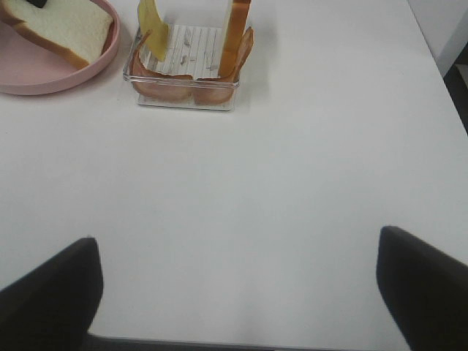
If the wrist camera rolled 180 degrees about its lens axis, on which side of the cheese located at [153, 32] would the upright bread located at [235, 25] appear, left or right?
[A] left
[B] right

[A]

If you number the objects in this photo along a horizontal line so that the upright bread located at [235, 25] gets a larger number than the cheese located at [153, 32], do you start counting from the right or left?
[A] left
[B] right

[A]

